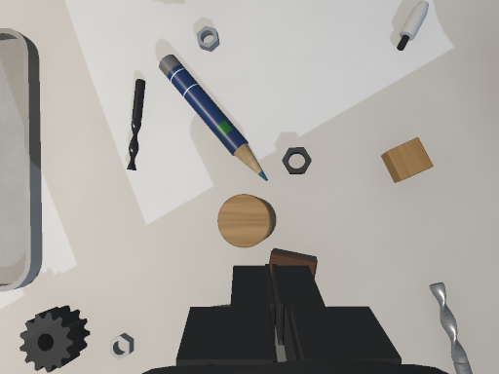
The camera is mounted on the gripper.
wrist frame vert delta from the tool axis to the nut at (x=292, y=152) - 3 cm up
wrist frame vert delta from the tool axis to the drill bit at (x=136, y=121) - 5 cm up
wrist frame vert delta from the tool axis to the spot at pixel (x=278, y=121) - 6 cm up
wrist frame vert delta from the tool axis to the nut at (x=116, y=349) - 12 cm down
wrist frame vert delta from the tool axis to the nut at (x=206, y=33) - 12 cm up
